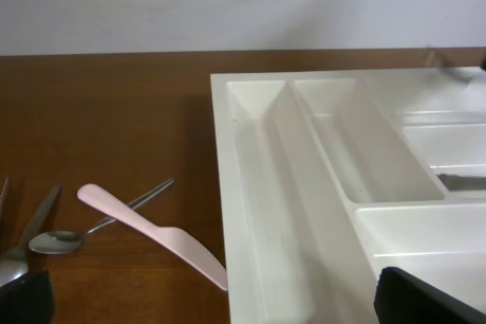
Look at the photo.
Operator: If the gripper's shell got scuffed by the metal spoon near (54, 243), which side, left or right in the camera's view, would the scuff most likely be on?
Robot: left
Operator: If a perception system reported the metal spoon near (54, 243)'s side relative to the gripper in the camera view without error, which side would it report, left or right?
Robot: left
